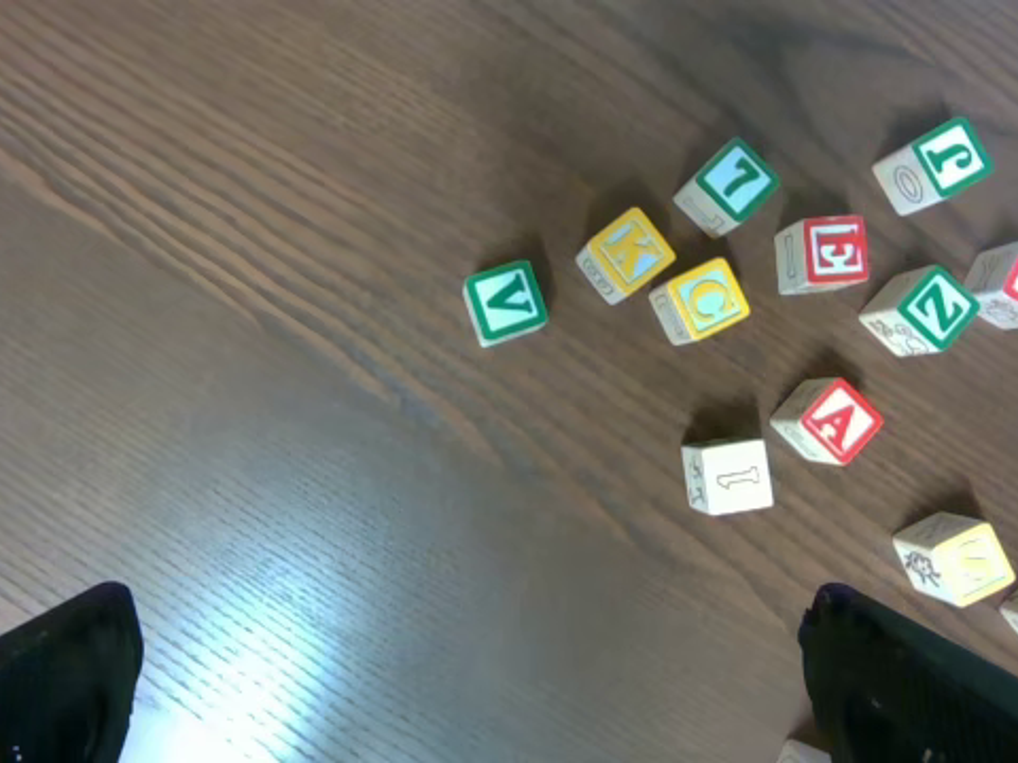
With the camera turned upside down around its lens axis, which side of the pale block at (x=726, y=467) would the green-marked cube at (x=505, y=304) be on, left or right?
right
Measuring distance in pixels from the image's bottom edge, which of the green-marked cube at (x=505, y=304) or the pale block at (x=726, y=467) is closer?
the pale block
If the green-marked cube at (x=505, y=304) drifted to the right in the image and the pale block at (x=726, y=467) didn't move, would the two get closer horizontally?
yes
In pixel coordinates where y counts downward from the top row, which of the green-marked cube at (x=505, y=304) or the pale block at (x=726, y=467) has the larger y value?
the pale block
